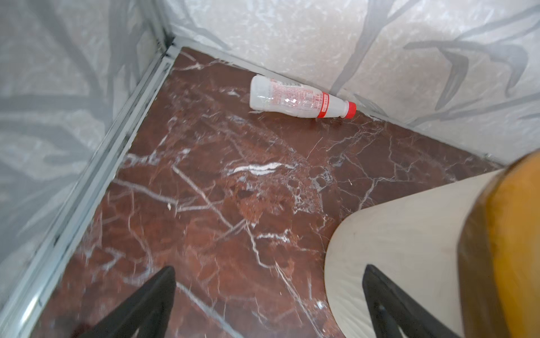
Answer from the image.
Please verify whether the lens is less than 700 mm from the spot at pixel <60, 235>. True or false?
true
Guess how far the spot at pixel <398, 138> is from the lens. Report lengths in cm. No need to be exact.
Somewhere near 41 cm.
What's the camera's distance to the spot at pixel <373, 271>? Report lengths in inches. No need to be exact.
Estimated at 3 in.
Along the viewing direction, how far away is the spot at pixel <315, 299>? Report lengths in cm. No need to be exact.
The depth is 30 cm.
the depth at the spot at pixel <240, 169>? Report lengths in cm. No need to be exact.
About 34 cm.
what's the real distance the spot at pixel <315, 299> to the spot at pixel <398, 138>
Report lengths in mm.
roughly 348 mm
